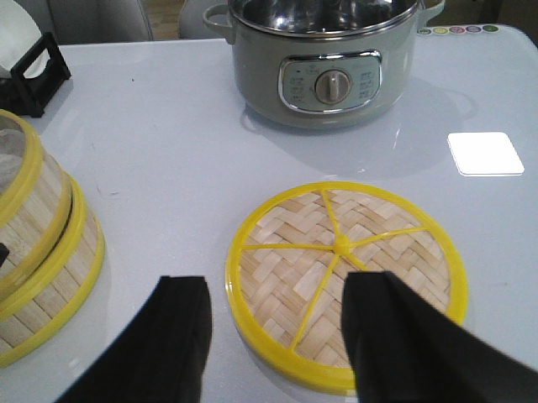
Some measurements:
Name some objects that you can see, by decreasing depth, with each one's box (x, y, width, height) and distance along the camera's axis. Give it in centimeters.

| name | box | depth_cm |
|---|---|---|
| black dish rack | [0, 32, 71, 86] | 60.6 |
| round woven bamboo lid | [226, 181, 241, 214] | 37.5 |
| bamboo steamer basket | [0, 180, 104, 187] | 36.6 |
| bamboo steamer basket | [0, 110, 71, 191] | 32.4 |

